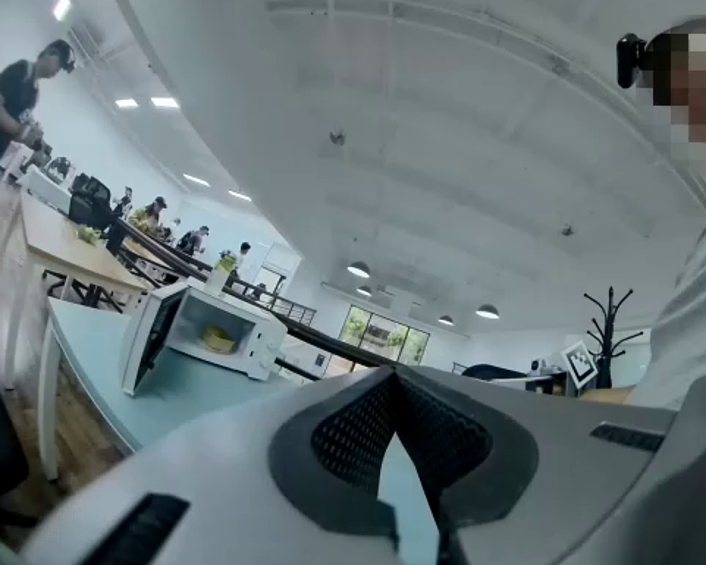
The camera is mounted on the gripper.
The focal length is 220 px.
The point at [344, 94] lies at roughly 233 cm from the camera.
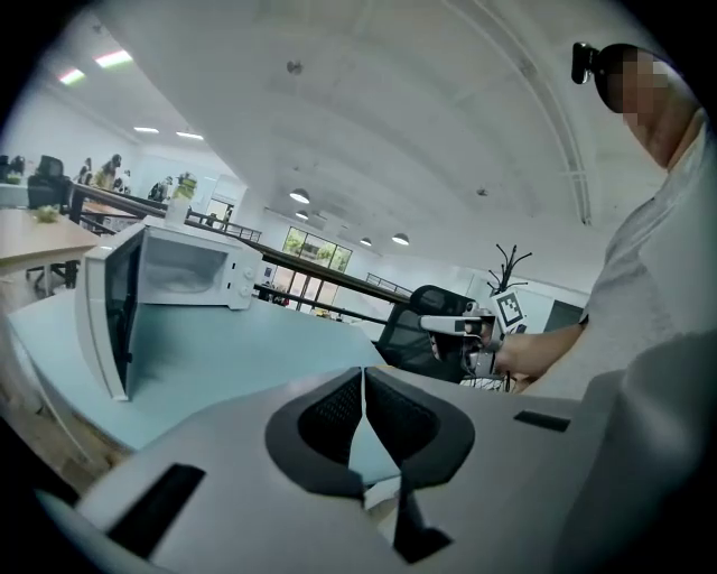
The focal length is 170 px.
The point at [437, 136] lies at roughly 216 cm from the camera.
